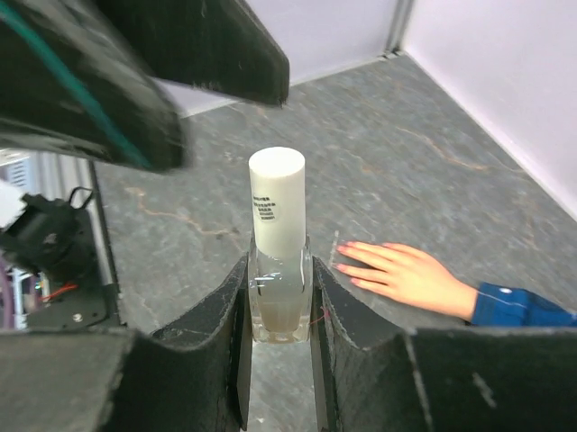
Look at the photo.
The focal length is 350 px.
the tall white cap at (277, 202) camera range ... 96 mm.
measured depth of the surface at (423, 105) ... 712 mm.
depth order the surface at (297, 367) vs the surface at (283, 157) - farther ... The surface at (283, 157).
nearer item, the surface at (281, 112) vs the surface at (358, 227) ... The surface at (358, 227).
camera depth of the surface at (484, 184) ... 608 mm.
